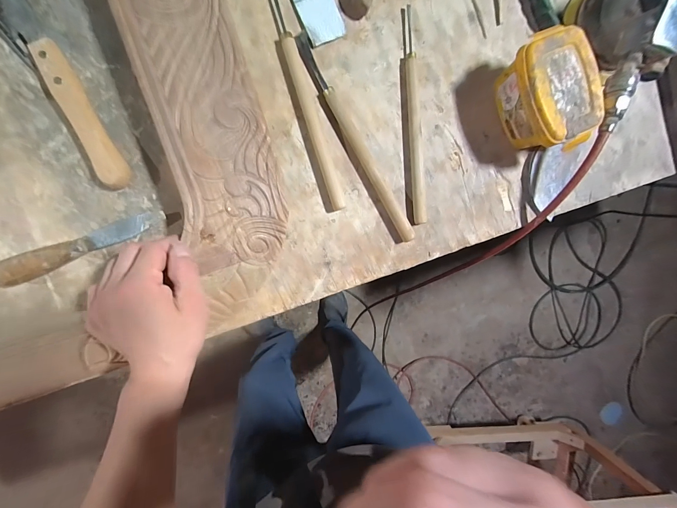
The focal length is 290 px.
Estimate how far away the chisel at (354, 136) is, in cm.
32.2
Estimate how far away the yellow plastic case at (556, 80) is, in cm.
31.8
